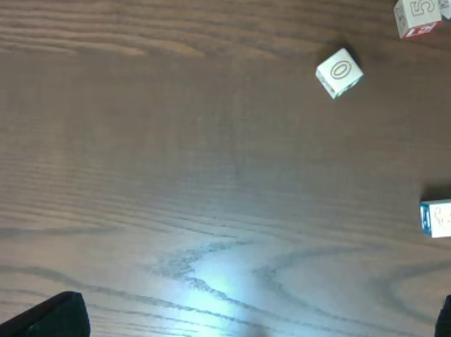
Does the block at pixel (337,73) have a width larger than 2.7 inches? no
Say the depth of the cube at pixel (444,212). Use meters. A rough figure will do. 0.33 meters
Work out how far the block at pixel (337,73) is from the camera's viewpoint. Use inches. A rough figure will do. 13 inches
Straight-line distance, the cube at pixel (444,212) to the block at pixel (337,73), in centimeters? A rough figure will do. 15 centimeters
